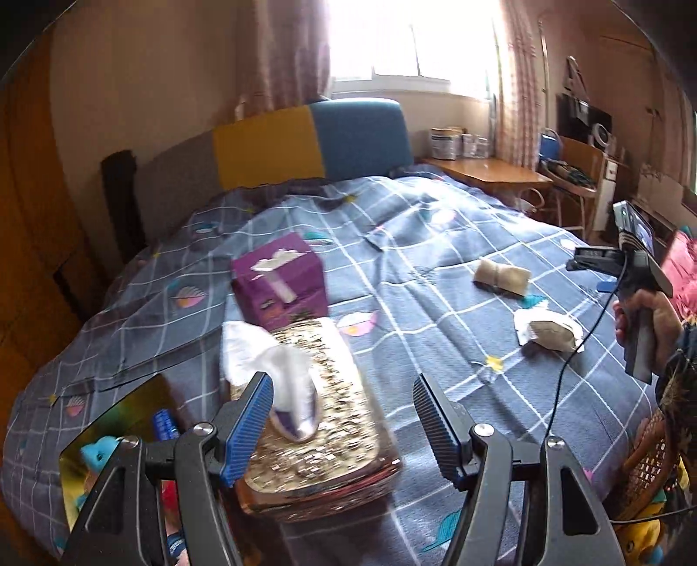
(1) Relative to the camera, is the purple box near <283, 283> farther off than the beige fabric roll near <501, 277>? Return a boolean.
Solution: false
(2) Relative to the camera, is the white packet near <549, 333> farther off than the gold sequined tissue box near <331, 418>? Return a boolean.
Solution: true
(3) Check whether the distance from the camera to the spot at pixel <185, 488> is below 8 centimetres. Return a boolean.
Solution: true
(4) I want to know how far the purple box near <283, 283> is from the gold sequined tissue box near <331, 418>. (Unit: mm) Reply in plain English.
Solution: Measured in 3D, the distance from the purple box near <283, 283> to the gold sequined tissue box near <331, 418> is 160 millimetres.
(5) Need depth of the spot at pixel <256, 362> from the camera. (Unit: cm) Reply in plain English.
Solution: Looking through the camera, the spot at pixel <256, 362> is about 17.3 centimetres away.
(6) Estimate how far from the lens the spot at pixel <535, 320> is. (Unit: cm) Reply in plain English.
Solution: Looking through the camera, the spot at pixel <535, 320> is about 31.5 centimetres away.
